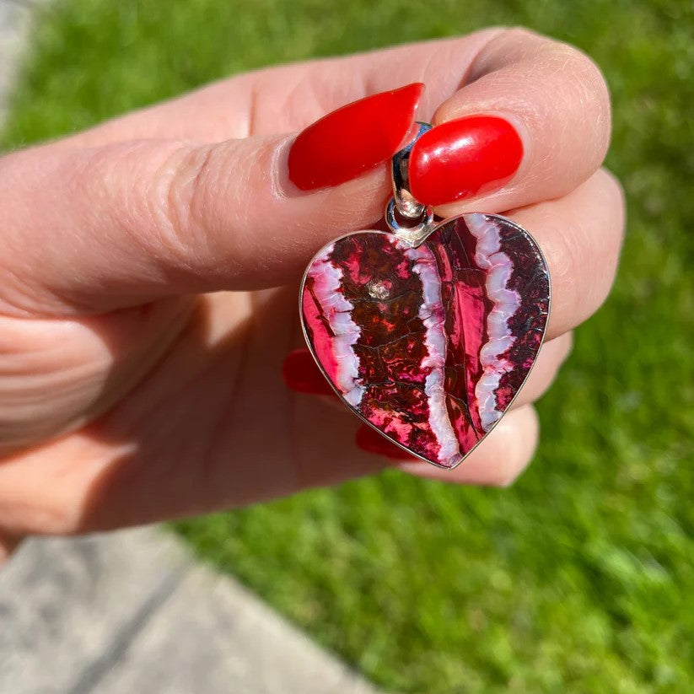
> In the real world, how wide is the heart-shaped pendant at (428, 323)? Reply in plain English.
That'd be about 2.9 cm.
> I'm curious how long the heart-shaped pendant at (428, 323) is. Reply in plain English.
4.1 cm, roughly.
